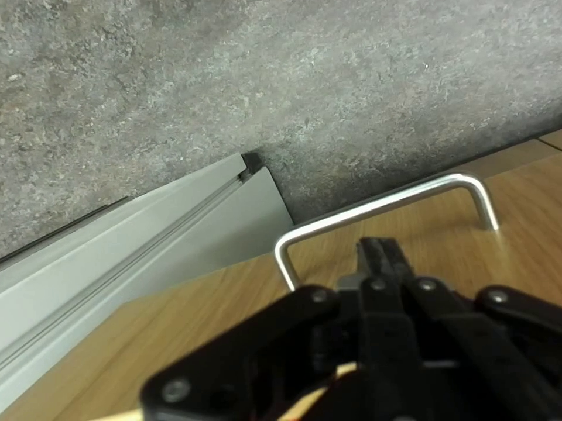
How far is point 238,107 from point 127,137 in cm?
30.9

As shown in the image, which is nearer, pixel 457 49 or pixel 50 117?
pixel 457 49

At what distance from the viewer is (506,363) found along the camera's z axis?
8.6 centimetres

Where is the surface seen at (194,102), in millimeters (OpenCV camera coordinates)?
(-204, -258, 1027)

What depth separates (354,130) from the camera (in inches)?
37.69

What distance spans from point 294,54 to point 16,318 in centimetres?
76.1

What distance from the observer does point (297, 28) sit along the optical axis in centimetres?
91.9

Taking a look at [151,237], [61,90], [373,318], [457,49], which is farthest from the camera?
[61,90]

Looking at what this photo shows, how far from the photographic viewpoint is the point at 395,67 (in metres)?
0.897

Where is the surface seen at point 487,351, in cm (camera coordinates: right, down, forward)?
(4.4, 3.0, 9.0)

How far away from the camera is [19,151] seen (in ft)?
3.917

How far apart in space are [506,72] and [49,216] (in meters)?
1.211

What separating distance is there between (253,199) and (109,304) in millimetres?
452

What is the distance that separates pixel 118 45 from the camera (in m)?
1.029

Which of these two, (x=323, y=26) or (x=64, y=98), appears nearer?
(x=323, y=26)

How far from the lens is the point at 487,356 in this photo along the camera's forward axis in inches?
3.46

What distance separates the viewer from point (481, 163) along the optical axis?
76.8 cm

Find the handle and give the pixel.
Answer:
(376,204)
